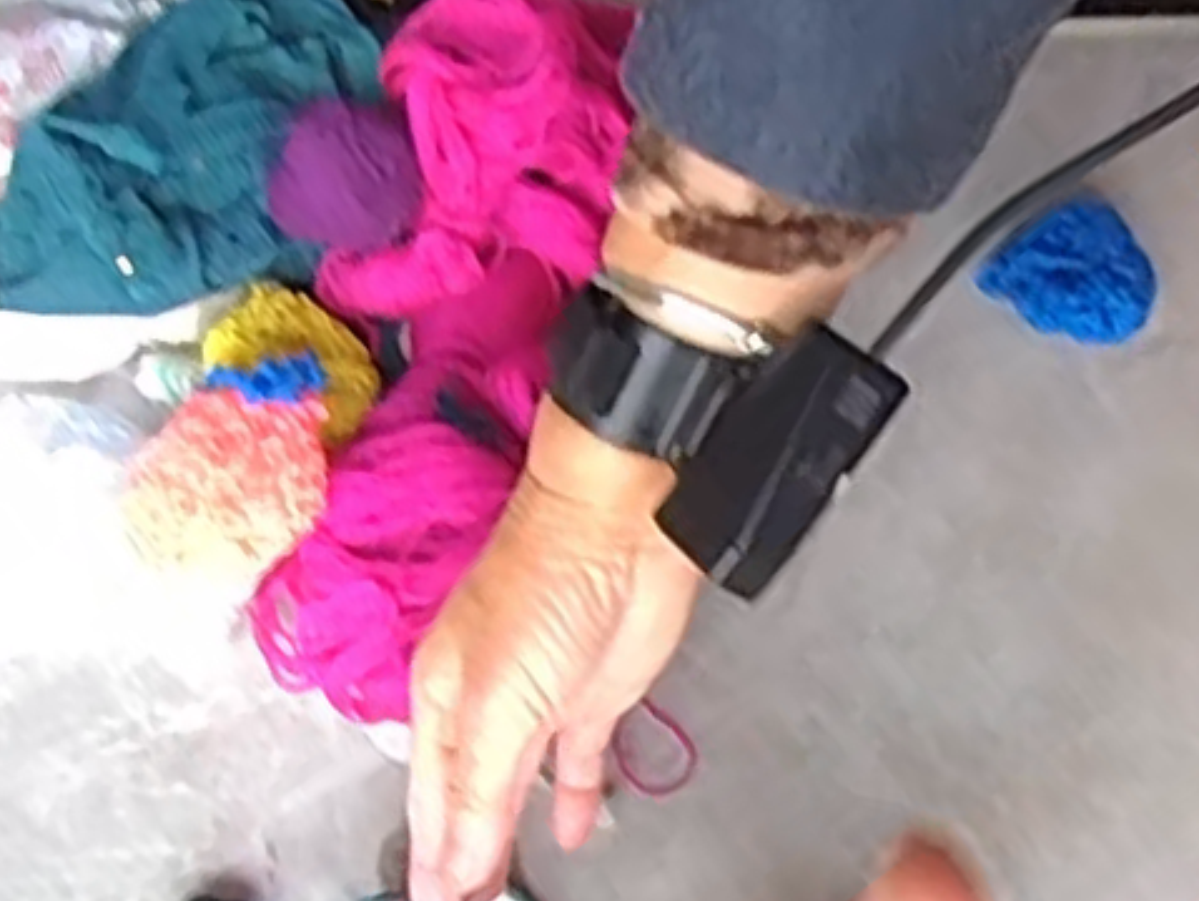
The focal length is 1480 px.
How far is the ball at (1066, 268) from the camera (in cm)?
68.7
